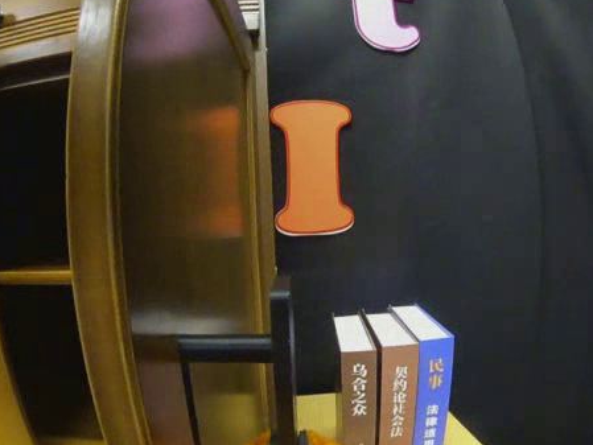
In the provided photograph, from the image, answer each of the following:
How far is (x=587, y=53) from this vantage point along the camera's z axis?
72.7 centimetres

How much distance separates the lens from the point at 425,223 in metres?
0.912

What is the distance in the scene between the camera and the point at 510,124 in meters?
0.909

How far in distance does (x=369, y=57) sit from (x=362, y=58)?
0.017 meters

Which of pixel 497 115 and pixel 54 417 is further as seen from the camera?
pixel 497 115

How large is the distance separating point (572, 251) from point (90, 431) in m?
0.991

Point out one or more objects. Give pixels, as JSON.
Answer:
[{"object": "door", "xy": [164, 186]}]

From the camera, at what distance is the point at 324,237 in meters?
0.919

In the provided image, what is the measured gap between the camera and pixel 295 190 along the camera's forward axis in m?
0.919

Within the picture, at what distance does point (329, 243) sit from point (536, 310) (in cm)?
54.4

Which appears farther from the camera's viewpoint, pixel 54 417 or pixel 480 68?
pixel 480 68

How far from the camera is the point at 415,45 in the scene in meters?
0.925

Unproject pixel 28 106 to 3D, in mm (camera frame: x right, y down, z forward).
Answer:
(-333, -169, 436)

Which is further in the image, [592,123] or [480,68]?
[480,68]

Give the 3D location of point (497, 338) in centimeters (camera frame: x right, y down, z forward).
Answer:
(48.1, 30.7, 89.2)

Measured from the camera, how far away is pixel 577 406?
71.3 cm

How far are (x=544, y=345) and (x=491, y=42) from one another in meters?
0.862

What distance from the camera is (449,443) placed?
568 mm
